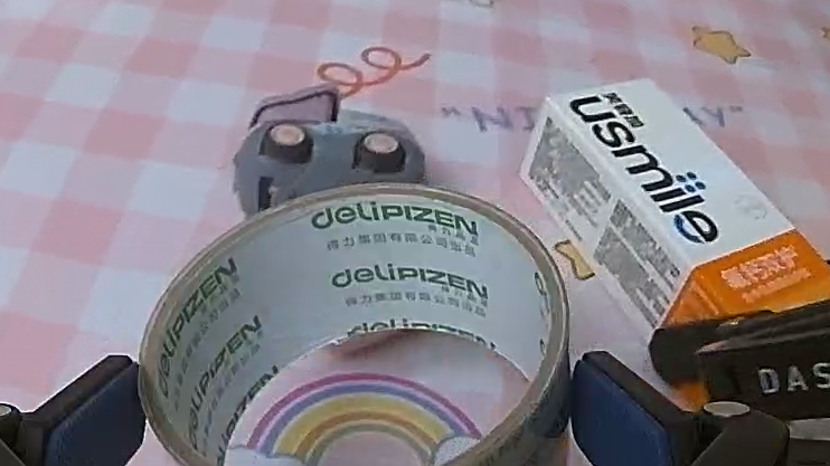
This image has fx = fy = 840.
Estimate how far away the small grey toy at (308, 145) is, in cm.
28.5
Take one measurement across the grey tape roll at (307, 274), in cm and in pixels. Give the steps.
True span ~ 7.1 cm
Edges: (140, 389), (568, 389)
Span in the image = 568 - 140 = 428 px
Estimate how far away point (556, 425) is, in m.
0.129
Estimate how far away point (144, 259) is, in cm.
27.3
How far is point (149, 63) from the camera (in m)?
0.354
